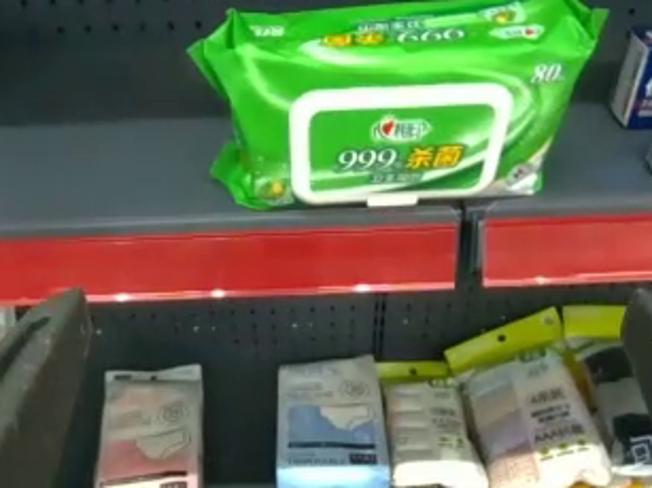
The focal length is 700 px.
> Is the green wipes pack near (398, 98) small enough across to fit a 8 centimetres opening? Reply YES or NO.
NO
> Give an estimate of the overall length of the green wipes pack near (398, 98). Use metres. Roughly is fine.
About 0.17 metres, I think.
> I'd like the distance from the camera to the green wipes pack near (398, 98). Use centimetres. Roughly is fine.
Roughly 34 centimetres from the viewpoint.
